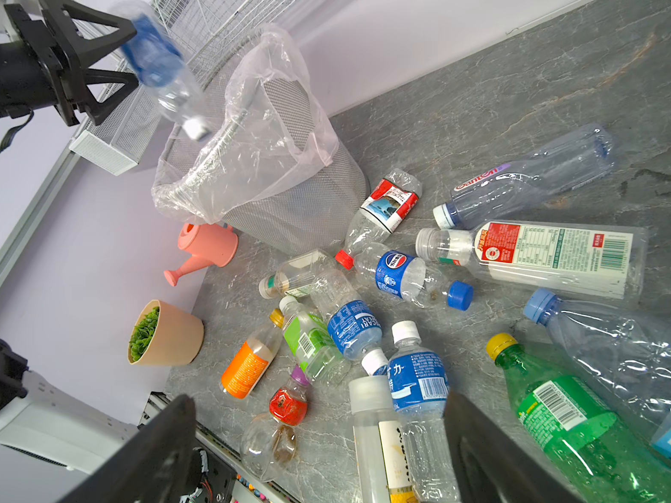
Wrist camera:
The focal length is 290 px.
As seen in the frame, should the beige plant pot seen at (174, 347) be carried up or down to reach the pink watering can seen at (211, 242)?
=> Up
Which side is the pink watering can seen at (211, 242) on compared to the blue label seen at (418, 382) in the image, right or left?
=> Left
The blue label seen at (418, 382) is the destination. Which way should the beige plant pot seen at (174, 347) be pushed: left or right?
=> Right
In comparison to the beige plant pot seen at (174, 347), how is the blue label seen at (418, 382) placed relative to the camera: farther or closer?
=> Closer
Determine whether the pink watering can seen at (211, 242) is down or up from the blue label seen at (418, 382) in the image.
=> Up
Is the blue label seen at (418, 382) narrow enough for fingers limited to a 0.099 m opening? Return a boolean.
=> True
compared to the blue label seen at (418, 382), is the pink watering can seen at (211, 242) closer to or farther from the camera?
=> Farther
